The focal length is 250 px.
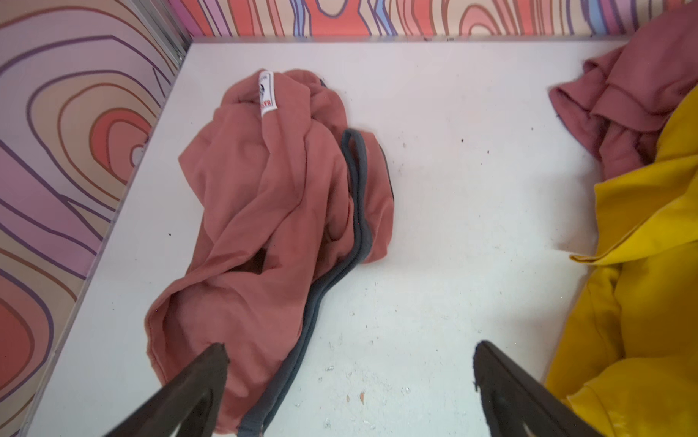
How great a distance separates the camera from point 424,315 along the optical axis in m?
0.240

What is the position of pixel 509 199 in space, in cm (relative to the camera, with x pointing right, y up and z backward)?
(17.0, 1.9, -26.9)

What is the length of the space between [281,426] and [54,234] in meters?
0.334

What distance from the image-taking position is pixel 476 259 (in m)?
0.253

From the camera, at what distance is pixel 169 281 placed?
0.273m

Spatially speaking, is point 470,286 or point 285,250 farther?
point 470,286

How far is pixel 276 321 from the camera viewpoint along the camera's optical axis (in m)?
0.208

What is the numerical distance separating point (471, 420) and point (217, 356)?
21.8cm

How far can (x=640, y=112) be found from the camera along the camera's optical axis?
9.91 inches

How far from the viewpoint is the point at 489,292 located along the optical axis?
0.242 m

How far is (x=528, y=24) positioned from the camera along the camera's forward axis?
0.357 meters

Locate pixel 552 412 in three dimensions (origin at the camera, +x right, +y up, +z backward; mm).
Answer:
(49, -43, -62)

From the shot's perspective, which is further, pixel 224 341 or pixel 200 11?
pixel 200 11

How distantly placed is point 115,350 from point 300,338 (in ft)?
0.629

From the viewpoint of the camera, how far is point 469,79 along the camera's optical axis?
32.7 centimetres

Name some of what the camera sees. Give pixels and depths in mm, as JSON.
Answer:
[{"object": "table", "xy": [456, 187], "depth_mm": 280}, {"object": "rose-pink cloth", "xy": [283, 210], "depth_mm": 225}]

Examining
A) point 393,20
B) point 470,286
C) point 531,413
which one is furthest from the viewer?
point 393,20

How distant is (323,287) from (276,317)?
44 mm
